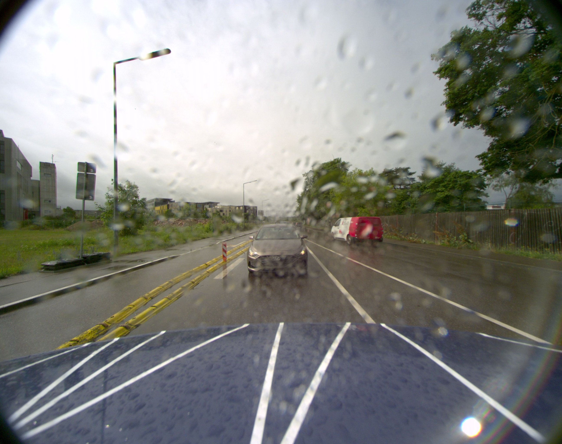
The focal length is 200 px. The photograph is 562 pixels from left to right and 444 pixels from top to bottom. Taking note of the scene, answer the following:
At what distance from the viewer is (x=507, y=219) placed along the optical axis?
916 cm

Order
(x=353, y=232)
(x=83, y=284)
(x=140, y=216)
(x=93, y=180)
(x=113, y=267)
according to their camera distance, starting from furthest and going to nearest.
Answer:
(x=140, y=216), (x=353, y=232), (x=113, y=267), (x=93, y=180), (x=83, y=284)

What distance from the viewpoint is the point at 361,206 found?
955 inches

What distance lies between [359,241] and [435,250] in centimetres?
387

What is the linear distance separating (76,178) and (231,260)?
19.2ft

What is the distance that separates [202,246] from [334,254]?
9.06m

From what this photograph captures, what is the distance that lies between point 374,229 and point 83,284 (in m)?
12.0

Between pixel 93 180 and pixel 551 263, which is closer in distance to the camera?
pixel 93 180

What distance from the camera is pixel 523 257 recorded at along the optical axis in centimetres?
839

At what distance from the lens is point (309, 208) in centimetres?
4239

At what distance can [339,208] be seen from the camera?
77.2 ft

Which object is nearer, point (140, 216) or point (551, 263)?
point (551, 263)

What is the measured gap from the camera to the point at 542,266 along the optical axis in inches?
283

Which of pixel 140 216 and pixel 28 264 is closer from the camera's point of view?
pixel 28 264

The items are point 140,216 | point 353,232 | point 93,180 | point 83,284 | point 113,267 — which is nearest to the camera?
point 83,284

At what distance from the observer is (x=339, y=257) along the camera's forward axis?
359 inches

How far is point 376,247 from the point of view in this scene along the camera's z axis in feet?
42.6

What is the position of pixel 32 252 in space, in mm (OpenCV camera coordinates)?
(-12725, 1462, 10058)

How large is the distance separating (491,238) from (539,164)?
8.48 metres

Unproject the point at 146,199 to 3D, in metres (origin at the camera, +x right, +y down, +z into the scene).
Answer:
(-13.14, -2.38, 19.05)

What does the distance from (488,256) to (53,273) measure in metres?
16.4

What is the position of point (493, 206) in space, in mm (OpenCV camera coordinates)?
(14739, -1229, 13785)

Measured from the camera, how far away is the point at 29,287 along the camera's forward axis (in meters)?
4.98
